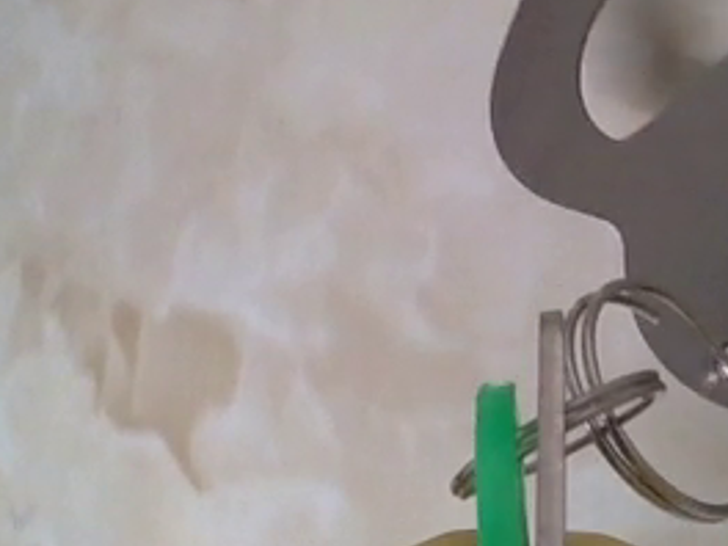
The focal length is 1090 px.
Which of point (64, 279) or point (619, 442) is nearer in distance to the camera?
point (619, 442)

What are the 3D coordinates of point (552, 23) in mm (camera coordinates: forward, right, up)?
(163, 29, 38)

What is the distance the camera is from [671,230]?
0.14 meters

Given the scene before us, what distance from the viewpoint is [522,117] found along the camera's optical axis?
0.533 ft

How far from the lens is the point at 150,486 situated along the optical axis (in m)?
0.20

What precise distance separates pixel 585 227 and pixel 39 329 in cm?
12.9

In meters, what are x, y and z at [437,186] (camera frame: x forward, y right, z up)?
(0.173, 0.012, 0.014)

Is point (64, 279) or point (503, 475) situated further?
point (64, 279)

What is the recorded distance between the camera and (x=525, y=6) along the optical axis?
167 millimetres

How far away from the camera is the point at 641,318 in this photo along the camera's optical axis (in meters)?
0.14

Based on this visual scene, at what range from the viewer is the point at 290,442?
18.1 cm

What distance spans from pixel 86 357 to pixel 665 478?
0.414 feet

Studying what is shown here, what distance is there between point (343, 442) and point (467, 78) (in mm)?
61

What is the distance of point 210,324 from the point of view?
0.20m

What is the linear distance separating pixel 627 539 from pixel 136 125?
13.8cm

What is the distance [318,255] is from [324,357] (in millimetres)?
18

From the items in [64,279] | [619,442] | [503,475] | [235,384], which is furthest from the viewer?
[64,279]

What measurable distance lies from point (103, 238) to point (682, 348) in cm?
13.4

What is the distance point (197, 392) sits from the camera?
199mm

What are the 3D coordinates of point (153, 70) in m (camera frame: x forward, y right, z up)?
(0.231, -0.043, 0.042)

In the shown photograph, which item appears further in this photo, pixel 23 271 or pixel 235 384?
pixel 23 271

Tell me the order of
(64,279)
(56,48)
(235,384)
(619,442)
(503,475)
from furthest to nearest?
1. (56,48)
2. (64,279)
3. (235,384)
4. (619,442)
5. (503,475)

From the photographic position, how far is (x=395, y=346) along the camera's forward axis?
0.560ft
